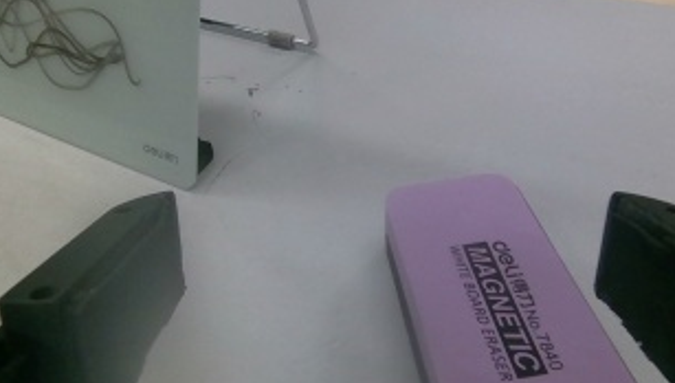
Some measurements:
The camera depth at point 348,216 is 20.9 centimeters.
From the lens, point 559,355 is about 13.0 centimeters away.
The z-distance from the camera to point 214,214 is 21.5 centimeters.
Of the two, point 258,130 and point 234,73, the one nearest the camera is point 258,130.
Measured from the camera, point 14,234 is 21.4 centimeters away.
In this image, the depth of point 530,56 is roughly 30.0 centimeters.
Point 348,216 and point 234,73 are 14.5 centimeters apart.
